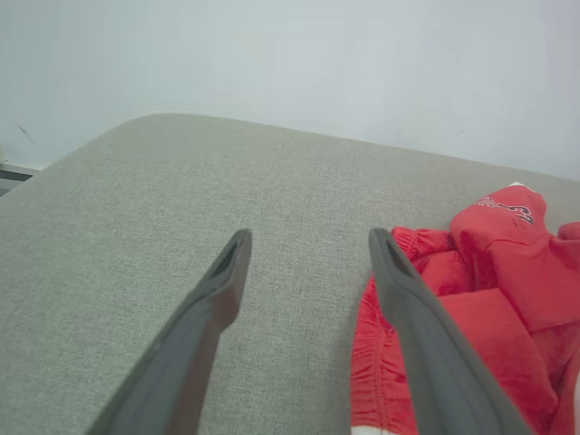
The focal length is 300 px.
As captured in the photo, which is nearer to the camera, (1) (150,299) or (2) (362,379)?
(2) (362,379)

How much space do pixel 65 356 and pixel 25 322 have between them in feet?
0.140

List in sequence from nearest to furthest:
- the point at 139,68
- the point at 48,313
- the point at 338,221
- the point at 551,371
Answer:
the point at 551,371 → the point at 48,313 → the point at 338,221 → the point at 139,68

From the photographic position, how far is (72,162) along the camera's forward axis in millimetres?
367

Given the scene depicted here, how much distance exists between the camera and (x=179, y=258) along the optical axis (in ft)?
0.799

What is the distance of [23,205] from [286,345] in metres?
0.296

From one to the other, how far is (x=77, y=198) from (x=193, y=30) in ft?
1.505

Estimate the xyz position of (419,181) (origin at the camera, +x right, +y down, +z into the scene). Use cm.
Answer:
(16.5, -4.6, 36.7)

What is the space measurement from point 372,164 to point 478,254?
0.220 m

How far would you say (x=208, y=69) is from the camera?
632 mm

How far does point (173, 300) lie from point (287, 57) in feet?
1.778

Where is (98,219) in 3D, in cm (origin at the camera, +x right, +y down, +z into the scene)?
(-17.6, 0.2, 27.6)

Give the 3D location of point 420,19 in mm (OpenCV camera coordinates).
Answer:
(235, -359, 524)

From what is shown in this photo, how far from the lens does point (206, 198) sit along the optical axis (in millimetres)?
305

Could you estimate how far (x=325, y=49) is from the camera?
577 millimetres

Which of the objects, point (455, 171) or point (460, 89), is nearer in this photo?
point (455, 171)

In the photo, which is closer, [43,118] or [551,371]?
[551,371]

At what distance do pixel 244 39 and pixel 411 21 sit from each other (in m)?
0.314

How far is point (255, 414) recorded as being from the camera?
0.556 ft

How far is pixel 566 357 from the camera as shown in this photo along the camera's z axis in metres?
0.170

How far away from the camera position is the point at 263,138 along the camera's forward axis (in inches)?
17.36

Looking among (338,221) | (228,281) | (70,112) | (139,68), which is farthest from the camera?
(70,112)

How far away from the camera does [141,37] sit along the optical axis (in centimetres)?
62.0
